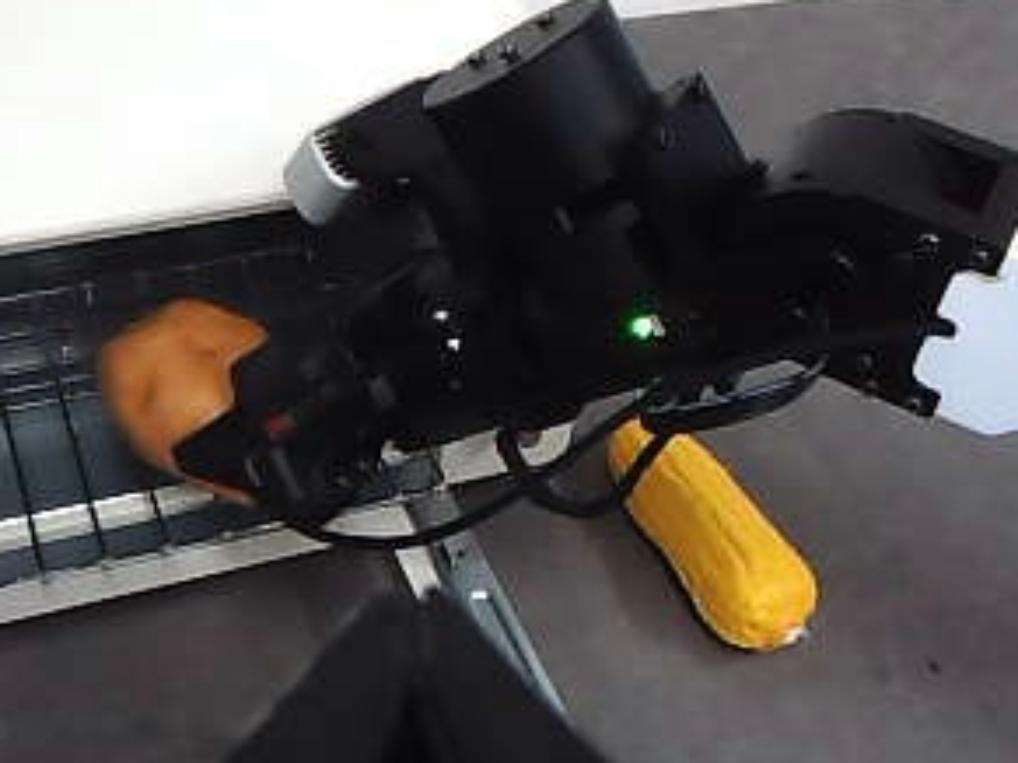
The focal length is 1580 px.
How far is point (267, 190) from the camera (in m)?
0.55
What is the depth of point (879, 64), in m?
1.03
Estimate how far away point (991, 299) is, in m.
0.40
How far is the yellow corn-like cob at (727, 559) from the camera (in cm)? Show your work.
True size ≈ 9.5 cm
Edges: (652, 471), (795, 638)
Apparent size = sqrt((795 - 652)^2 + (638 - 471)^2) = 220 px
Depth = focal length * true size / apparent size = 1580 * 9.5 / 220 = 68.2 cm
